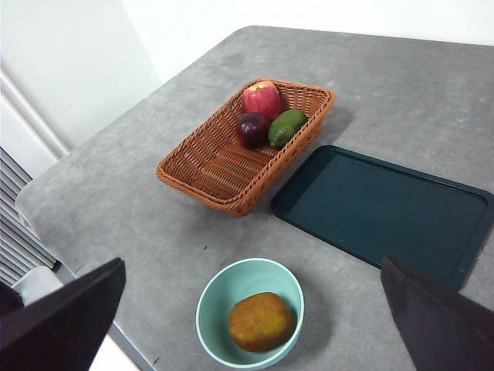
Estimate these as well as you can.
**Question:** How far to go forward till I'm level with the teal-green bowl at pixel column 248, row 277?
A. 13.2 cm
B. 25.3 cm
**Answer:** B

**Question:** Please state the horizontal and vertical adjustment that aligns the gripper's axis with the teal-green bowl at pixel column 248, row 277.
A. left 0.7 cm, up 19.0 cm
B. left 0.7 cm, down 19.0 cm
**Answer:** B

